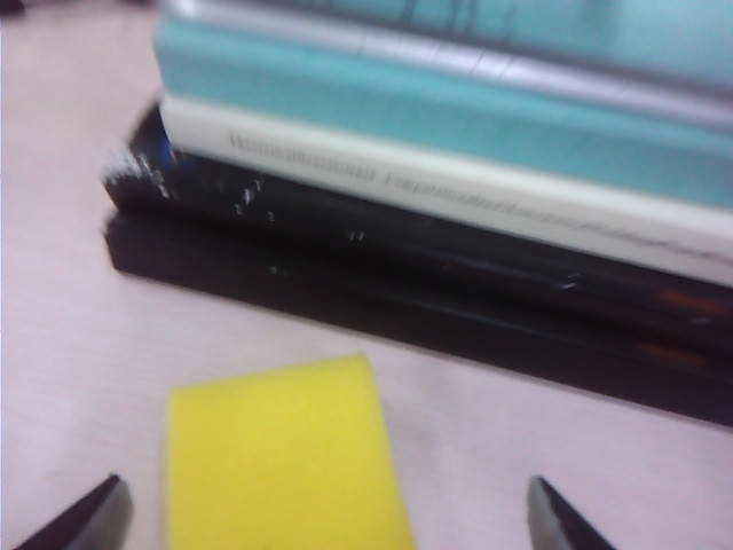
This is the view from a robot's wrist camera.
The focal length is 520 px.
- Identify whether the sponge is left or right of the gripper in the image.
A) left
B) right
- A) left
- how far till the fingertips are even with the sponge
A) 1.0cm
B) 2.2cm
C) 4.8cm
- C) 4.8cm
